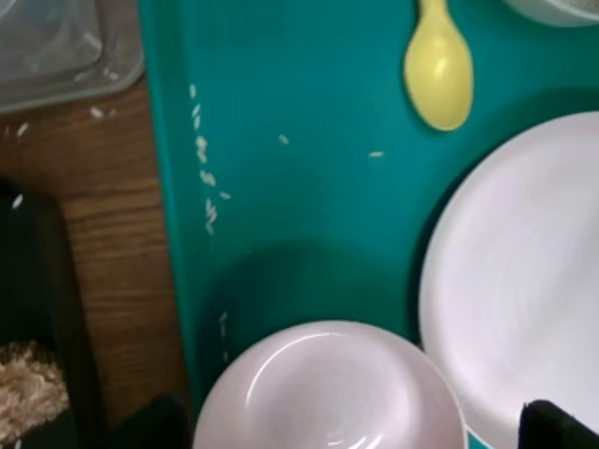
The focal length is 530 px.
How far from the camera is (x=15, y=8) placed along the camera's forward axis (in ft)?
0.569

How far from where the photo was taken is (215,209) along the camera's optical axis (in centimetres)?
26.9

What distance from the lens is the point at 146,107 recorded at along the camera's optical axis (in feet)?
0.888

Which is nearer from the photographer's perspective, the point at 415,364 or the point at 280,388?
the point at 415,364

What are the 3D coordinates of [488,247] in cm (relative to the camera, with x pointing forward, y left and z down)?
(26.1, -9.7, 1.2)

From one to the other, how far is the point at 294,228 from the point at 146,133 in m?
0.088

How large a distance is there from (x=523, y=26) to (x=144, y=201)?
0.698ft

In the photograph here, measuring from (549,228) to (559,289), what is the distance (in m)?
0.033

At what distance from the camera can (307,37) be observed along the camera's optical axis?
264 mm

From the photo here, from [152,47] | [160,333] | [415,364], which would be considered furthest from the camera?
[160,333]

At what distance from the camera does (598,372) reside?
0.871 ft

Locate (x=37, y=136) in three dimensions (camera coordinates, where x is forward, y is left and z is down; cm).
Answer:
(27.3, 12.7, -4.3)

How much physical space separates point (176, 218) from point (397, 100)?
0.407ft

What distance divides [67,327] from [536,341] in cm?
23.8

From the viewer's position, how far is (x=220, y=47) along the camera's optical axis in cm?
26.5

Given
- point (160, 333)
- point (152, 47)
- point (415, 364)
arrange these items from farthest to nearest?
1. point (160, 333)
2. point (152, 47)
3. point (415, 364)

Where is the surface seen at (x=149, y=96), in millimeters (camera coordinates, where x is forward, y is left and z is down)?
(255, 69, -60)

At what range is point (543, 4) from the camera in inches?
8.64

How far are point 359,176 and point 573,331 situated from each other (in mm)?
142

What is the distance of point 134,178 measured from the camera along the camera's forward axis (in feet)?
0.893

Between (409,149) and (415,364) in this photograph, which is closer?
(415,364)

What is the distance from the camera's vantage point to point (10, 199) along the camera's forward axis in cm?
27.1

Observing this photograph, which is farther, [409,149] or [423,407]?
[409,149]
